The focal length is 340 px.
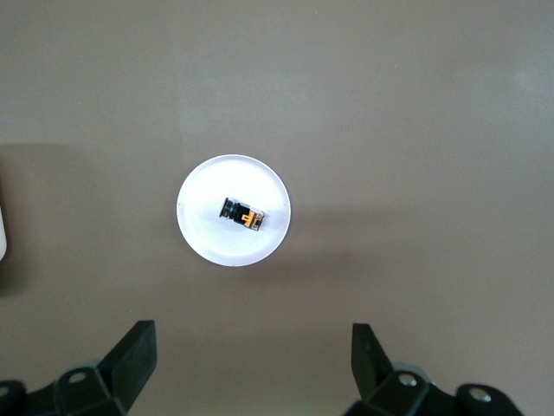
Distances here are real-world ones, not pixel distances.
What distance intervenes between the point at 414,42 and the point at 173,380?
712 millimetres

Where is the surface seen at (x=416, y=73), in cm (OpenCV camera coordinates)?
(22.0, -21.8, 53.3)

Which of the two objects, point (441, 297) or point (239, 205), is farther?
point (441, 297)

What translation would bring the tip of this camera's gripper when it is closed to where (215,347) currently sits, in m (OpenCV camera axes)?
(-0.103, 0.190, 0.438)

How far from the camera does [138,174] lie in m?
0.55

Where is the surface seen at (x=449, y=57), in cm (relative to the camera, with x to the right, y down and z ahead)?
(27.2, -24.2, 53.0)

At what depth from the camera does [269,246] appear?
0.56 m

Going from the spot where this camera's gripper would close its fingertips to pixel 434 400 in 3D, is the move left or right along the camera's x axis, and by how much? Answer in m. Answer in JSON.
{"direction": "right", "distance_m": 0.058}

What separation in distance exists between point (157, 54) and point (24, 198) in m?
0.32

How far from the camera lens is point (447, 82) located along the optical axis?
0.54 meters

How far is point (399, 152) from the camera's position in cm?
55.3

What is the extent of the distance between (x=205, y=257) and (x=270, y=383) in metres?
0.27

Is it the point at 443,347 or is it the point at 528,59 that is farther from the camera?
the point at 443,347

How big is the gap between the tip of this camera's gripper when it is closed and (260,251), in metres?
0.40

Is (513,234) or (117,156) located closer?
(117,156)

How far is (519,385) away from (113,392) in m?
0.77

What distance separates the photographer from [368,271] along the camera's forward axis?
0.58 meters

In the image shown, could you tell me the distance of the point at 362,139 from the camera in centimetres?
54.8

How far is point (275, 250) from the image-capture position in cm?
57.6

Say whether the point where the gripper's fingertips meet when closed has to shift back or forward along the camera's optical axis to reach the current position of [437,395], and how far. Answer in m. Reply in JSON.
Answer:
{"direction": "back", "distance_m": 0.059}

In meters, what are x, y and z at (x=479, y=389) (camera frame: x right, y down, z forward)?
(0.060, 0.054, 0.099)

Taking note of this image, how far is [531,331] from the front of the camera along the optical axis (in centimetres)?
60.9

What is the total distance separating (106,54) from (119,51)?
0.02 metres

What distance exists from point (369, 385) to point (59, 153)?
0.59 m

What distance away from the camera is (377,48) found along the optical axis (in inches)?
20.67
